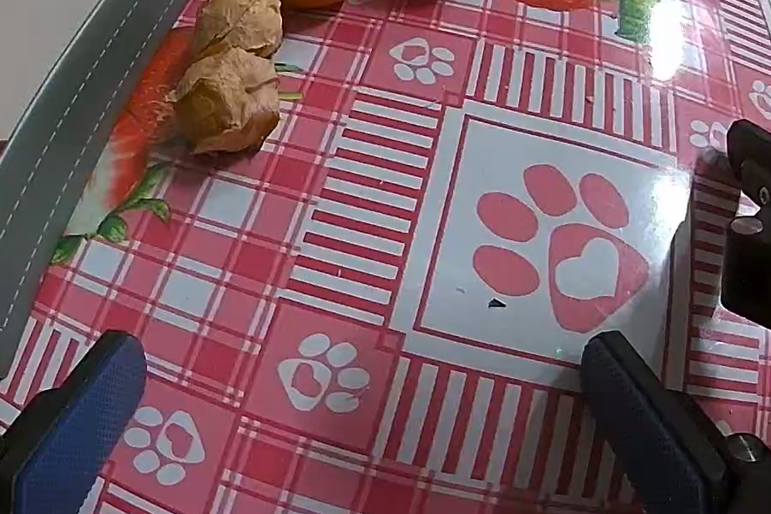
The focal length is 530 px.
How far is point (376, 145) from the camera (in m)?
0.140
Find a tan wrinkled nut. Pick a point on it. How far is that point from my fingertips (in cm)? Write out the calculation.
Where the fingertips would meet: pixel (359, 320), depth ≈ 13.1 cm
Tan wrinkled nut: pixel (226, 97), depth ≈ 12.1 cm
Forward = object depth - fingertip depth = 12.1 - 13.1 = -1.0 cm
Right of the fingertips ≈ -3.2 cm
Down from the fingertips ≈ -5.5 cm
Total distance = sqrt(forward^2 + right^2 + down^2) = sqrt((-1.0)^2 + (-3.2)^2 + (-5.5)^2) = 6.4 cm
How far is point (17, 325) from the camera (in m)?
0.110
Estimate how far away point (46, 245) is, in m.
0.120
